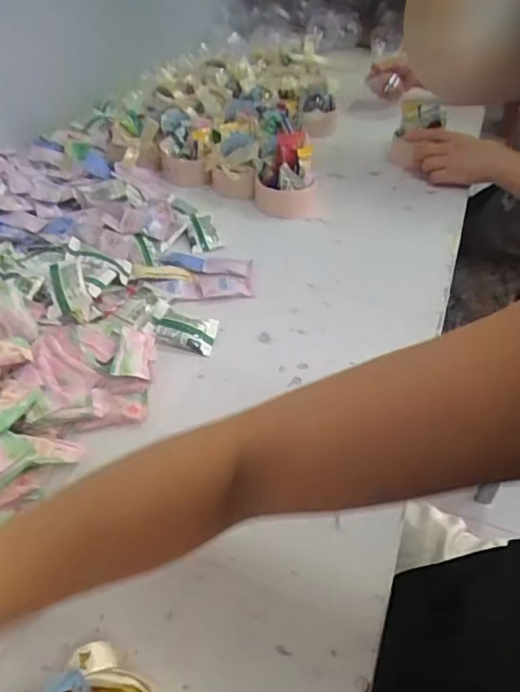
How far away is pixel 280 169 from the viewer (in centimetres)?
75.4

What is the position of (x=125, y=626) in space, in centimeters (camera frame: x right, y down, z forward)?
(-9.0, 18.9, 36.5)

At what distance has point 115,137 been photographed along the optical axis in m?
0.823

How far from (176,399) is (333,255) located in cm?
30.6

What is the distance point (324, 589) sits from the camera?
38.7 cm

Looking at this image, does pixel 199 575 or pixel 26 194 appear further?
pixel 26 194

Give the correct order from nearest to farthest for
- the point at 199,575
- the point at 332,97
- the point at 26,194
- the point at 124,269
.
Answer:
1. the point at 199,575
2. the point at 124,269
3. the point at 26,194
4. the point at 332,97

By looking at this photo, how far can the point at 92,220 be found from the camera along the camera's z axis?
0.695 m

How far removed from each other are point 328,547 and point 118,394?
232mm

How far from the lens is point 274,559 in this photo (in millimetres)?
399

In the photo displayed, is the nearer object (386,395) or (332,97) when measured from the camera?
(386,395)

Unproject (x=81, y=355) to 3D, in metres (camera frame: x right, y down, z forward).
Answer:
(-0.165, 0.009, 0.504)

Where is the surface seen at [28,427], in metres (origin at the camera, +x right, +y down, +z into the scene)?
(-0.197, 0.069, 0.464)

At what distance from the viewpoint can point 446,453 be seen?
0.286 meters

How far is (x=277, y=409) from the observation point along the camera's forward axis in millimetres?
318

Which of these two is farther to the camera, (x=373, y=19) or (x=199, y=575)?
(x=373, y=19)

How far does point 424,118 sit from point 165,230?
0.473 metres

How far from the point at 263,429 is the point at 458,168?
0.666 metres

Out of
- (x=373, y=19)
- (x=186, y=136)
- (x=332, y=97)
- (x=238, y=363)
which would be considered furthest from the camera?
(x=373, y=19)

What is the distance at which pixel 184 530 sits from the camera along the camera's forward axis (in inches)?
12.39

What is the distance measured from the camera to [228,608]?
0.376 m

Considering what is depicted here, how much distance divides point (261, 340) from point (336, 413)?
282 millimetres

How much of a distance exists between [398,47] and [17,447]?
124.8 cm
